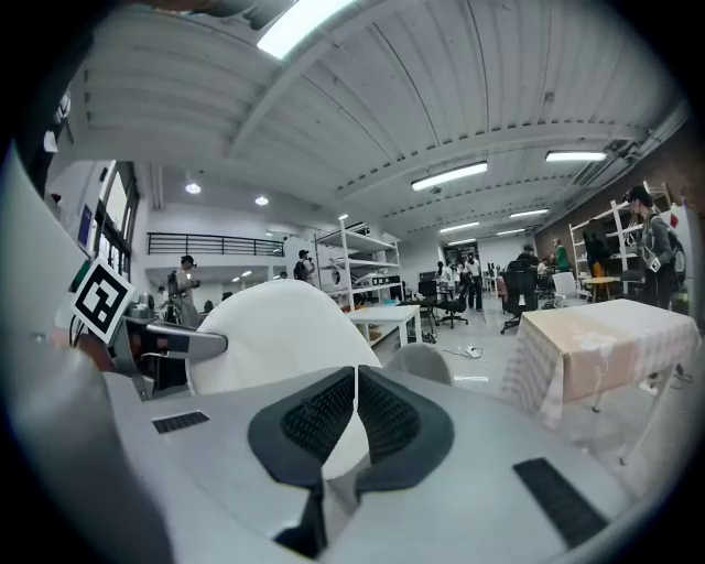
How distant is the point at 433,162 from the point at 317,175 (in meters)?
1.835

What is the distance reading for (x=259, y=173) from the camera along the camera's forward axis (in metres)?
1.885

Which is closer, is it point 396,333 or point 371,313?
point 371,313

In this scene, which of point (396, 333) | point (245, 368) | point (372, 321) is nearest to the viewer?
point (245, 368)

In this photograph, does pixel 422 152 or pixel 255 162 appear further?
pixel 422 152

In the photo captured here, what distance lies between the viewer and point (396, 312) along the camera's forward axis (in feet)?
5.778

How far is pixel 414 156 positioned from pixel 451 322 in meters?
3.386

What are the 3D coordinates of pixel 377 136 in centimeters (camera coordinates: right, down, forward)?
(25.3, -194.4, 176.5)

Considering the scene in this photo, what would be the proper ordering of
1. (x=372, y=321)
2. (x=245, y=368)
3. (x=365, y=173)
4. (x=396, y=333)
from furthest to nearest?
1. (x=396, y=333)
2. (x=365, y=173)
3. (x=372, y=321)
4. (x=245, y=368)

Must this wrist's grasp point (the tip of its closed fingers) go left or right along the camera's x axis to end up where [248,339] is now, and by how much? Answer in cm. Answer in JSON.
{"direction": "left", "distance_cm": 13.8}

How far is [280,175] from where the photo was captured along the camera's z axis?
2149 millimetres

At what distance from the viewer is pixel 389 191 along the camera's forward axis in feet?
10.558

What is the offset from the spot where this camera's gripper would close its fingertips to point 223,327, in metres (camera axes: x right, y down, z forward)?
(-0.168, 0.004, 0.071)

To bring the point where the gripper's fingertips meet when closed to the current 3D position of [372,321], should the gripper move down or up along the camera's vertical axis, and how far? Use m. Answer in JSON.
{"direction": "down", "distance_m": 0.314}

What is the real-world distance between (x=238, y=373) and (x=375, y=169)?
3.095 m

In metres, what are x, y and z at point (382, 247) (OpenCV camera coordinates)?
(0.545, -0.798, 3.592)

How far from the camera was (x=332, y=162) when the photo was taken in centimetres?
219.3

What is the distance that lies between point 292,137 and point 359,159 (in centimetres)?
103.8

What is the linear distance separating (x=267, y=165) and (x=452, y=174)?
9.093 ft

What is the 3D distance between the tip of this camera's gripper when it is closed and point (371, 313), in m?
1.826

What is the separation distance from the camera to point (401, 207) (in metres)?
4.050

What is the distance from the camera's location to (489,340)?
2.131m

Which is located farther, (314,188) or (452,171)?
(314,188)

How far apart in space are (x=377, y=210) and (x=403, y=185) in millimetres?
1185

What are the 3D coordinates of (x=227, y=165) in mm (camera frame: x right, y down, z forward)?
(-1643, -1484, 1515)

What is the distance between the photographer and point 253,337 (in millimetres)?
196

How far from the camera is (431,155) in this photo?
1999mm
